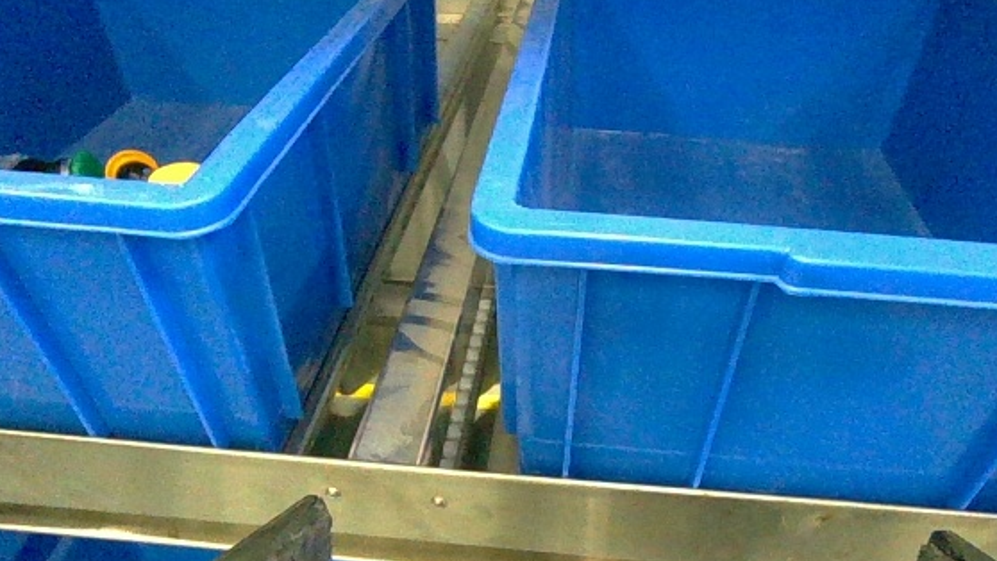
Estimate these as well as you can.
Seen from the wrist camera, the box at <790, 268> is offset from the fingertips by 7.4cm right.
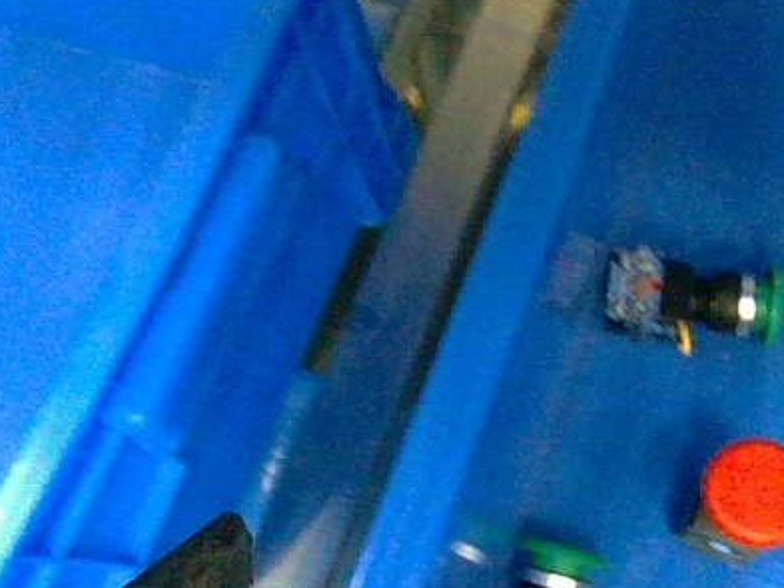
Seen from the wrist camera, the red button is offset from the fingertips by 7.5cm right.
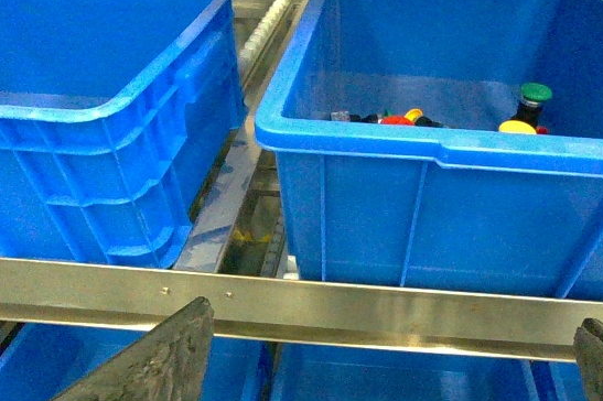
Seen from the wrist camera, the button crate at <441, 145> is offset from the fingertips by 4.6cm right.
